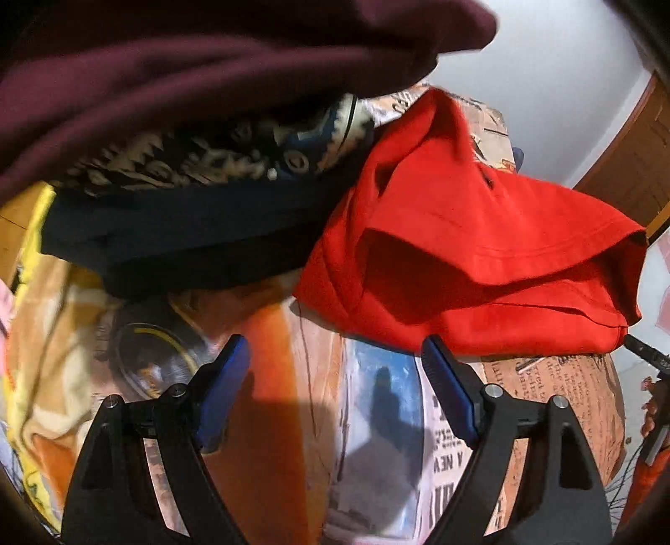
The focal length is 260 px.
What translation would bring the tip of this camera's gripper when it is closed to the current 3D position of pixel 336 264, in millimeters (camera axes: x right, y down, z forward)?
(1, -38, 21)

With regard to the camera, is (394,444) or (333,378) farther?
(333,378)

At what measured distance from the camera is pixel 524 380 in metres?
0.148

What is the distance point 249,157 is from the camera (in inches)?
3.74

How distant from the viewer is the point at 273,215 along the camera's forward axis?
151 mm

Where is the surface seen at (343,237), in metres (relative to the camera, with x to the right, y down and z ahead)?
(0.004, -0.019, 0.150)

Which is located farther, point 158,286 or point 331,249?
point 158,286

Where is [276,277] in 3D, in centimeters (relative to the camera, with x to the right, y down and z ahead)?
(-5.3, 0.6, 22.7)

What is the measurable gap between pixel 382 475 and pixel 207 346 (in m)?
0.165

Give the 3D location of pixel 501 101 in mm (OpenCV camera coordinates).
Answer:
(972, -990, 1030)

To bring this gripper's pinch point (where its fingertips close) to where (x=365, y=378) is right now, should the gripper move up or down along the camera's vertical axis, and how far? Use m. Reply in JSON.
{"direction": "down", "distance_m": 0.035}

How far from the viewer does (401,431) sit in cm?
13.2

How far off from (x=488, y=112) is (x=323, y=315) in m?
0.765

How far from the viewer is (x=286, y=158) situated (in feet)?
0.327

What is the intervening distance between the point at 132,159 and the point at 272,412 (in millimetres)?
169

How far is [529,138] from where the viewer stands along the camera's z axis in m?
1.188

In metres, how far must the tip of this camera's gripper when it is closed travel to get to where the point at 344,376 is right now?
0.046

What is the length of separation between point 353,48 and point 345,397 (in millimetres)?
185

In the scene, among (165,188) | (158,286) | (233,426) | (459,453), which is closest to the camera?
(165,188)

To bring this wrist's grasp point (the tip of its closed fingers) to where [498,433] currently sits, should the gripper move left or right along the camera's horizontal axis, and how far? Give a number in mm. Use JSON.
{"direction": "right", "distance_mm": 44}

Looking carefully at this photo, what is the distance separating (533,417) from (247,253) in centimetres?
18.9

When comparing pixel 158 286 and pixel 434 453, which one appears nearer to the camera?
pixel 434 453

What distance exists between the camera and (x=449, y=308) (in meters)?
0.153

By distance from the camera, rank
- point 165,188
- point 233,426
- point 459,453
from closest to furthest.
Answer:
1. point 165,188
2. point 459,453
3. point 233,426

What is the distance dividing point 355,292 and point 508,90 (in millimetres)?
1640

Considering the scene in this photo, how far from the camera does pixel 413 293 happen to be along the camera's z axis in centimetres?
15.3

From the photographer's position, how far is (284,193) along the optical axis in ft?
0.449
